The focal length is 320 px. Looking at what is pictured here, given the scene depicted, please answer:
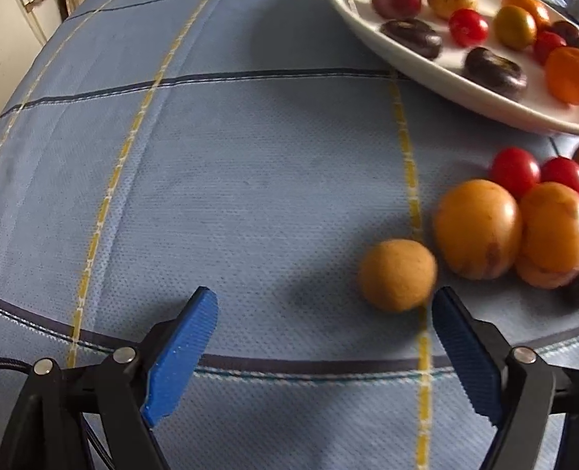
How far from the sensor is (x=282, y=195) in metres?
0.142

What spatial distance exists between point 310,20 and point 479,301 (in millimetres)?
225

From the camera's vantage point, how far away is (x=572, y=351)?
0.317 ft

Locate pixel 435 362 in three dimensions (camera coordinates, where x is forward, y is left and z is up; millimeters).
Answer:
(108, -56, -52)

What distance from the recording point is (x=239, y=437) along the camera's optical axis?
10.3cm

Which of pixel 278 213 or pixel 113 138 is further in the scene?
pixel 113 138

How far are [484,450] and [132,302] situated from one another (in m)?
0.164

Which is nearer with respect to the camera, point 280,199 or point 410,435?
point 410,435

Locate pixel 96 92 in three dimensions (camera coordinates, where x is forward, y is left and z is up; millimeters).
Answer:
(188, 151, 103)

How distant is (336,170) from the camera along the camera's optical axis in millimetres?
145

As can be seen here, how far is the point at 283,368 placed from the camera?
11.3cm

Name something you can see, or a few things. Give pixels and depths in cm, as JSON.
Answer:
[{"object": "white oval plate", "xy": [431, 77], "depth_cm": 12.7}, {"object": "small tan round fruit", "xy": [398, 275], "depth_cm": 10.2}]

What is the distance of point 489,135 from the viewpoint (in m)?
0.147

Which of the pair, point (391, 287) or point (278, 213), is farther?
point (278, 213)

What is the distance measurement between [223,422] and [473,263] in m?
0.114

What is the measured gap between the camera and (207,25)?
0.211 metres

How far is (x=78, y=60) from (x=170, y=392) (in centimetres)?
29.3

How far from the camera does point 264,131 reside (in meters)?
0.158
